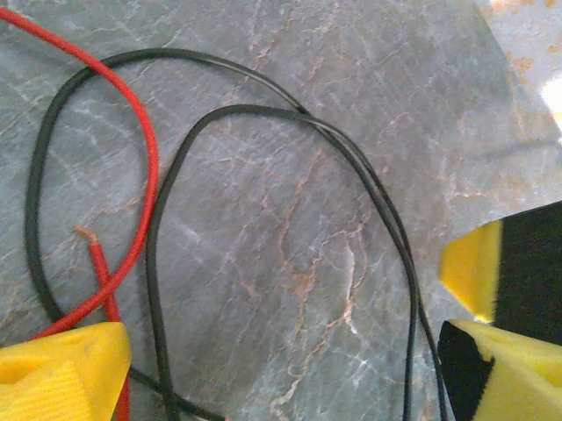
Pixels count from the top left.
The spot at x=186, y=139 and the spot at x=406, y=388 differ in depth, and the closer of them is the spot at x=186, y=139.
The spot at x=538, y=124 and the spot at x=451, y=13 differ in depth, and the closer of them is the spot at x=451, y=13.
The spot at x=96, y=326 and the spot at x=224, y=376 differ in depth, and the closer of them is the spot at x=96, y=326.
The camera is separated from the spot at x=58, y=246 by 10.0 cm.
